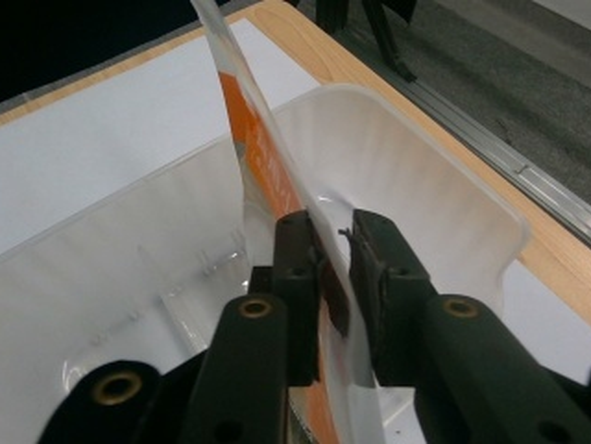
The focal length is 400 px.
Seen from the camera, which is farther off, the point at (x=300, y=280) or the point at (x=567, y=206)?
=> the point at (x=567, y=206)
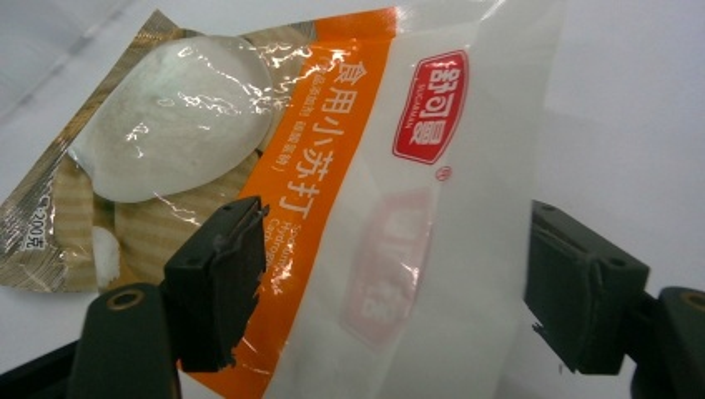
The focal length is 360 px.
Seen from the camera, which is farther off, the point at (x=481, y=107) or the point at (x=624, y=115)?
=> the point at (x=624, y=115)
